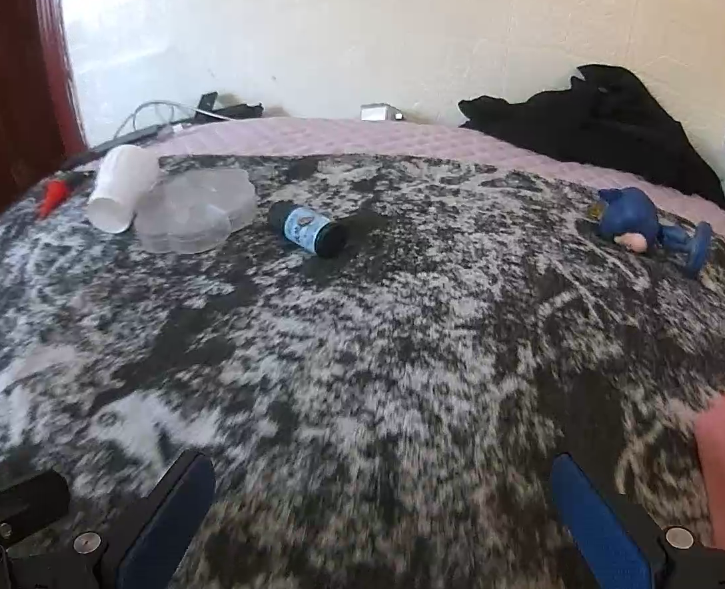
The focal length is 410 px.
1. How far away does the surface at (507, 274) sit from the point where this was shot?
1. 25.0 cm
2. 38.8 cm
1.
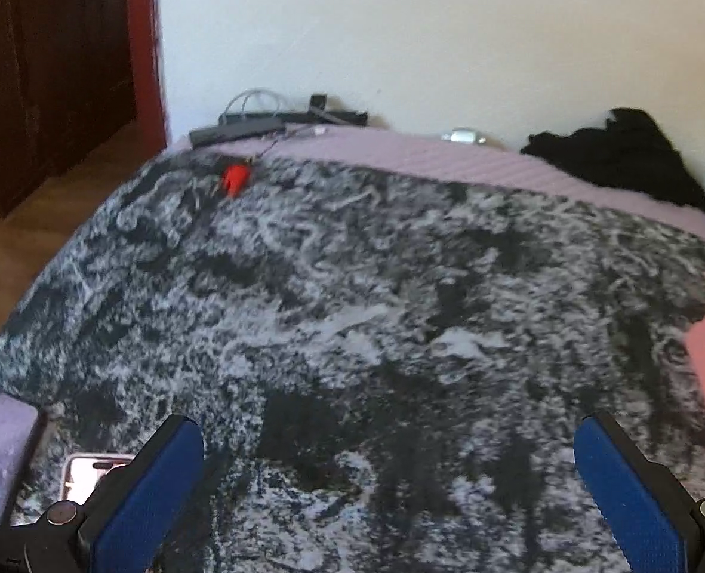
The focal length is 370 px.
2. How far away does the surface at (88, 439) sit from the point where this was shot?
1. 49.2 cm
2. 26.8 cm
2.
